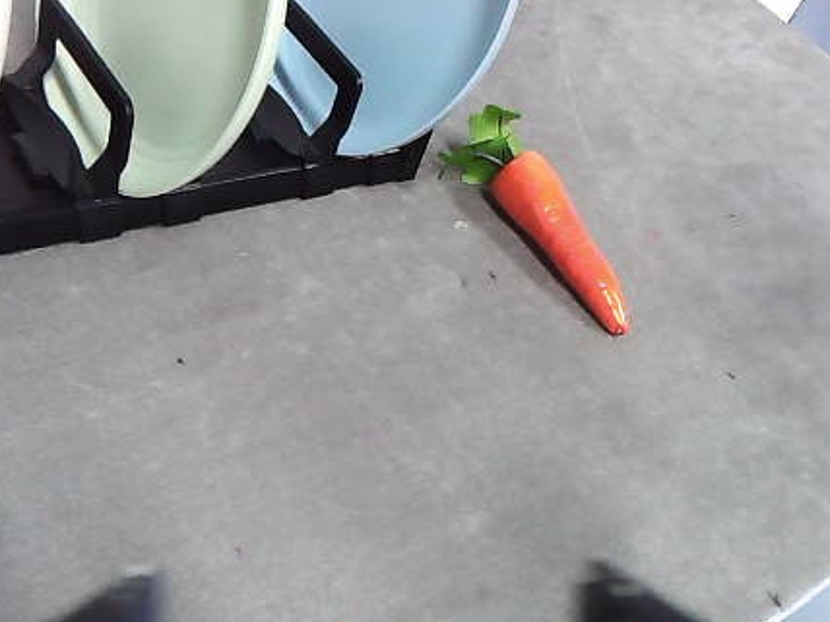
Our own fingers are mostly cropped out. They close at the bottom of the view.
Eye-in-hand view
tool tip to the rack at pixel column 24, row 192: 0.406 m
